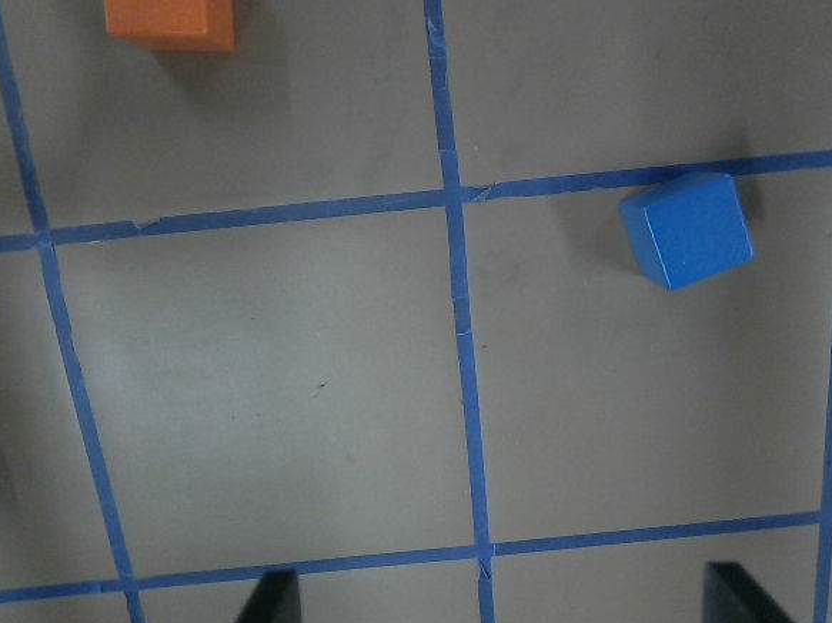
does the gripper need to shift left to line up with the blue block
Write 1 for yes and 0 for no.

0

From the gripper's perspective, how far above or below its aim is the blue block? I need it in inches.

Offset is 3.9 inches up.

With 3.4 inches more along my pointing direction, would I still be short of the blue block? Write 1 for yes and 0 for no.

1

